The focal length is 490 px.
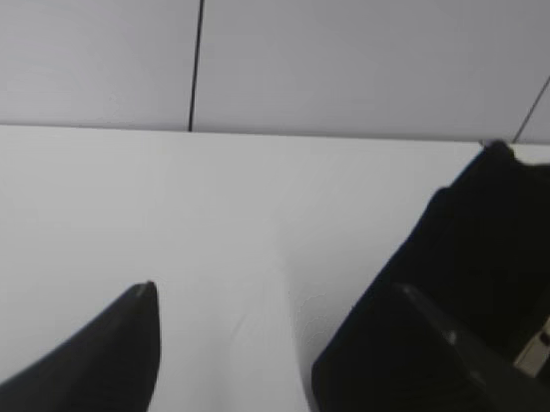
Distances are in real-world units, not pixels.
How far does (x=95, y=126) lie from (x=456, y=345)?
0.516m

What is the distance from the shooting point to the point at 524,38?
0.518 meters

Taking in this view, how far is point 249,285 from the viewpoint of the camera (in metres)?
0.403

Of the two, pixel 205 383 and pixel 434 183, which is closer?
pixel 205 383

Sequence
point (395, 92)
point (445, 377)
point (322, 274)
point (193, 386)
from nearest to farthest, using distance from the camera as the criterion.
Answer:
point (445, 377) → point (193, 386) → point (322, 274) → point (395, 92)

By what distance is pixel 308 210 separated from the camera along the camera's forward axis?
485 millimetres

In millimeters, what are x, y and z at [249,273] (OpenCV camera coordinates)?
(-22, 57, 412)

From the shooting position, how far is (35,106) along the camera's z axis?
19.99 inches

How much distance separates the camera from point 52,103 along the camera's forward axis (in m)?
0.507

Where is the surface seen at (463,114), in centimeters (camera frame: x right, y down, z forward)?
(22.0, -10.8, 57.7)

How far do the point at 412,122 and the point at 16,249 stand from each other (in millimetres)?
433

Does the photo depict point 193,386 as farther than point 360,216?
No

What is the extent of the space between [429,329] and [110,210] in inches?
15.56

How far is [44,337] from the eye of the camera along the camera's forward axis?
338 mm

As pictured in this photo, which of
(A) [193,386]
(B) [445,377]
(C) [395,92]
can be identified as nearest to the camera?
(B) [445,377]

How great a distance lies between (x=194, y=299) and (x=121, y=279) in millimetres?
60

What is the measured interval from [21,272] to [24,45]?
227 millimetres

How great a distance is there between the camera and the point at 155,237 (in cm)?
42.9

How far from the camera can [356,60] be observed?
1.676ft

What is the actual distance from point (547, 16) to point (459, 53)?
90 mm

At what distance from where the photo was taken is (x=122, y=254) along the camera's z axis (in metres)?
0.408

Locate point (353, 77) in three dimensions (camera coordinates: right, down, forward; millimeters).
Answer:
(85, -139, 525)

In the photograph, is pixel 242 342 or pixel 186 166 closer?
pixel 242 342
